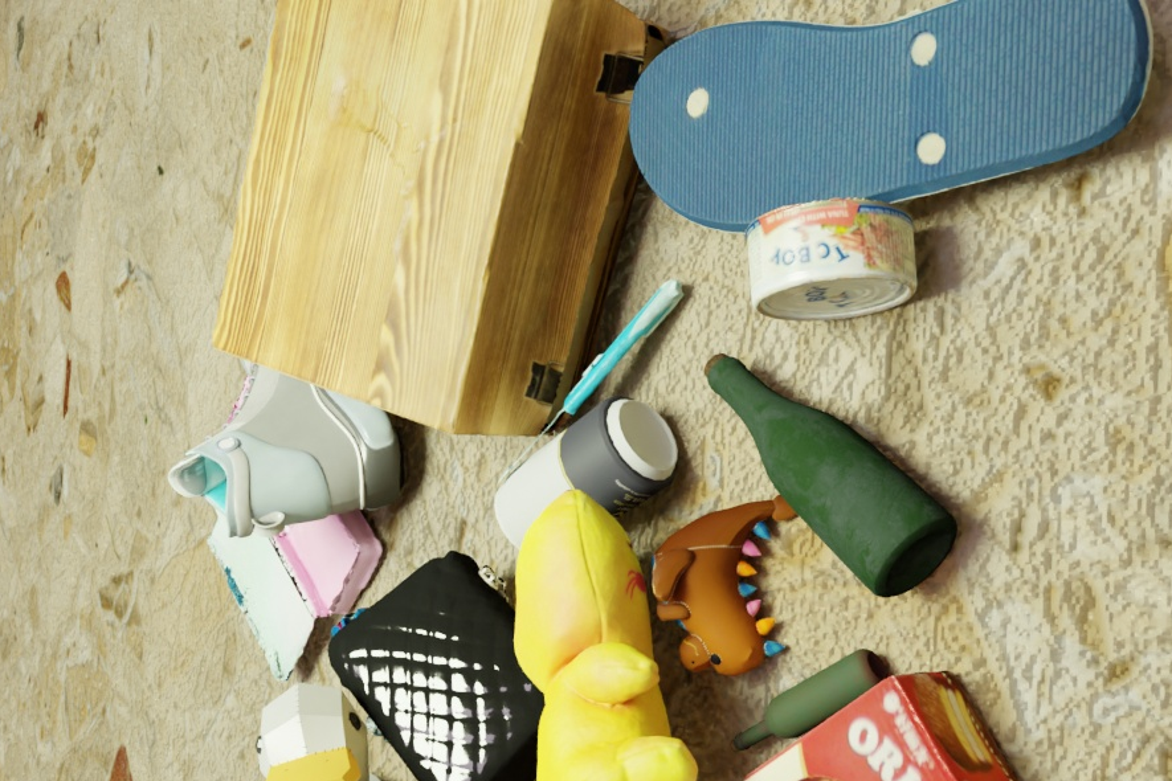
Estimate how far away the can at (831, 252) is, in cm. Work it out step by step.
Endpoints: (748, 259), (916, 259)
Real size ≈ 8.7 cm
Apparent size = 916 − 748 = 168 px
Focal length ≈ 1220 px
Depth = focal length × real size / apparent size = 1220 × 8.7 / 168 = 63.2 cm
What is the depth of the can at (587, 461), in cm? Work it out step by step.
Endpoints: (506, 539), (666, 419)
Real size ≈ 12.6 cm
Apparent size = √((666 − 506)² + (539 − 419)²) = 200 px
Depth = focal length × real size / apparent size = 1220 × 12.6 / 200 = 76.9 cm
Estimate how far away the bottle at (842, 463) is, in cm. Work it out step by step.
Endpoints: (714, 356), (931, 574)
Real size ≈ 16.6 cm
Apparent size = √((931 − 714)² + (574 − 356)²) = 308 px
Depth = focal length × real size / apparent size = 1220 × 16.6 / 308 = 65.8 cm
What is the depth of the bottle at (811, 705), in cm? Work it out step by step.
Endpoints: (735, 748), (883, 659)
Real size ≈ 9.4 cm
Apparent size = √((883 − 735)² + (748 − 659)²) = 173 px
Depth = focal length × real size / apparent size = 1220 × 9.4 / 173 = 66.3 cm
